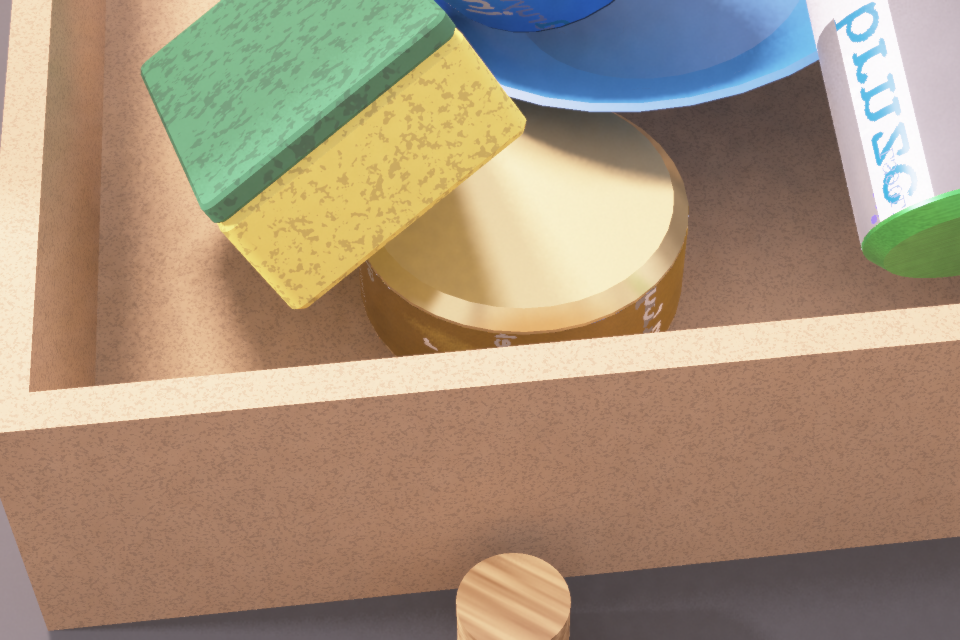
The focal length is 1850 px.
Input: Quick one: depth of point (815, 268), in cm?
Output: I'd say 49.6 cm.
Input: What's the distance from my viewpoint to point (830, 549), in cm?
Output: Looks like 44.1 cm.
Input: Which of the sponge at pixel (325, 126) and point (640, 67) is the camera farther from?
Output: Point (640, 67) is further.
